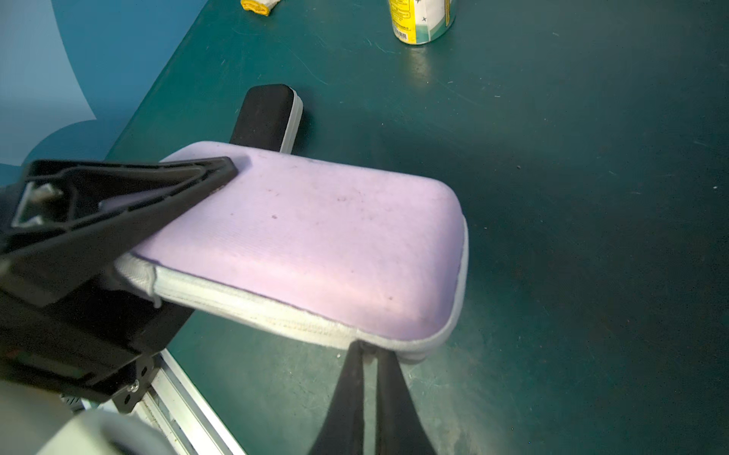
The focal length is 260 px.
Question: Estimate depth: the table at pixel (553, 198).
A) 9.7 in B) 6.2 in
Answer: A

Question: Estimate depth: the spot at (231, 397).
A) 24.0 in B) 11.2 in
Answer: B

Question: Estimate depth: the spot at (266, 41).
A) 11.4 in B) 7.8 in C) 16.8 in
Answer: C

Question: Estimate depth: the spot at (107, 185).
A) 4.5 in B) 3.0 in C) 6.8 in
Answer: A

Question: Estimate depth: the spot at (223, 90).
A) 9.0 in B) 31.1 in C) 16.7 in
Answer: C

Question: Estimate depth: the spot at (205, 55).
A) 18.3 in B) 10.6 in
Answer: A

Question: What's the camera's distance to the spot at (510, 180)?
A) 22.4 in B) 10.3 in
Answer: B

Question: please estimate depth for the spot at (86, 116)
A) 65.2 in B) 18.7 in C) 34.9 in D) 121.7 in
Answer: B

